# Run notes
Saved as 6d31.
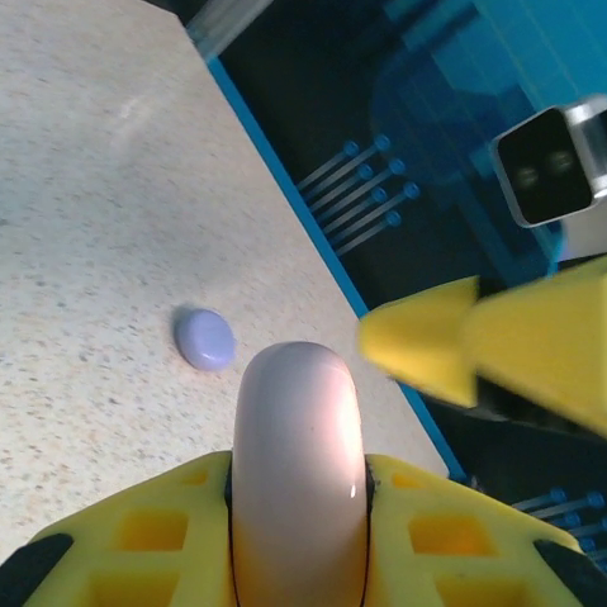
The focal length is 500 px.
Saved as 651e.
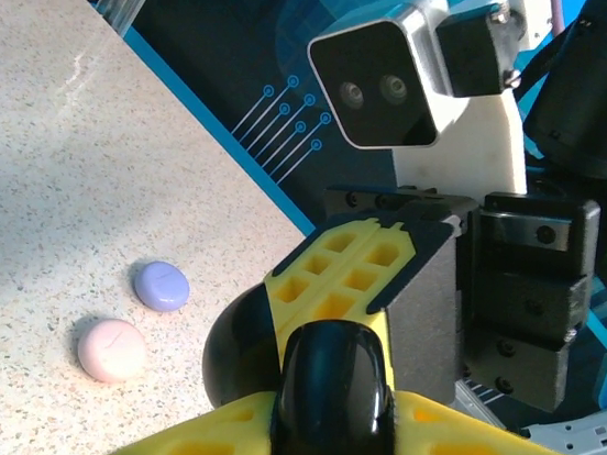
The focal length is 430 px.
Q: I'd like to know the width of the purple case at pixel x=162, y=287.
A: Approximately 4.8 cm.
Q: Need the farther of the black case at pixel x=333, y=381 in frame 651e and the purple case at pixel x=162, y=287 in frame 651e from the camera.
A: I think the purple case.
